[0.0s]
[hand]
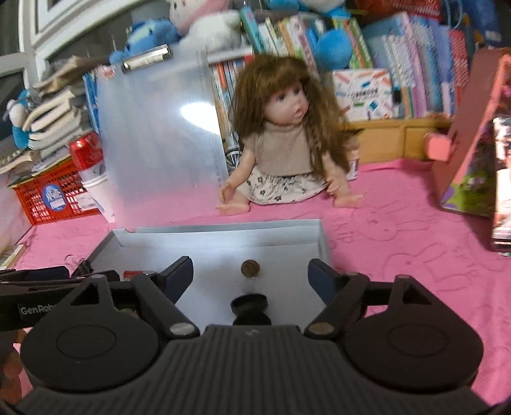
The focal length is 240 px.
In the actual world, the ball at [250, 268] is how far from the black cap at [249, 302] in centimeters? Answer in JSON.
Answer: {"answer_cm": 4.5}
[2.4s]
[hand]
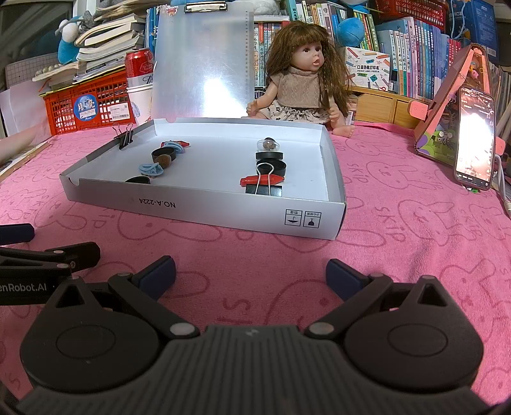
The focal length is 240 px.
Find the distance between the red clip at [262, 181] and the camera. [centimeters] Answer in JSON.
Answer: {"answer_cm": 24.2}
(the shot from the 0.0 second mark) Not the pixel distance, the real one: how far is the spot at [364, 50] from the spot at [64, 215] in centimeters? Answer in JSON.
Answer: {"answer_cm": 80.2}
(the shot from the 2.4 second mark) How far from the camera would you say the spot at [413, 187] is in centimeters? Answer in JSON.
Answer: {"answer_cm": 26.1}
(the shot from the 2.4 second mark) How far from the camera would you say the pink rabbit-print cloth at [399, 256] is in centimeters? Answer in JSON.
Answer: {"answer_cm": 16.7}
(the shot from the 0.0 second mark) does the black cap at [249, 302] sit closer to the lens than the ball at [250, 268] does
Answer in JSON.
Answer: {"answer": true}
